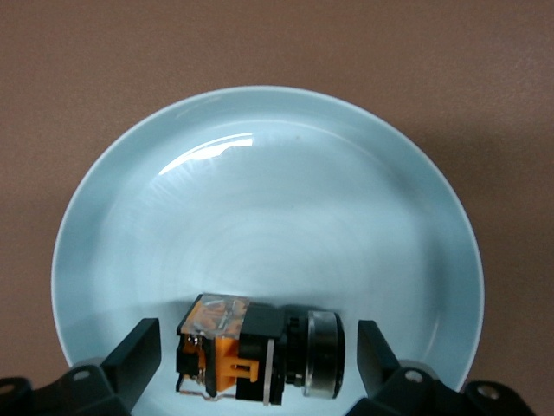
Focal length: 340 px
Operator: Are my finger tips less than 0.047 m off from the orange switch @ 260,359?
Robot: Yes
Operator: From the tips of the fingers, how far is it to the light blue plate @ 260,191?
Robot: ~72 mm
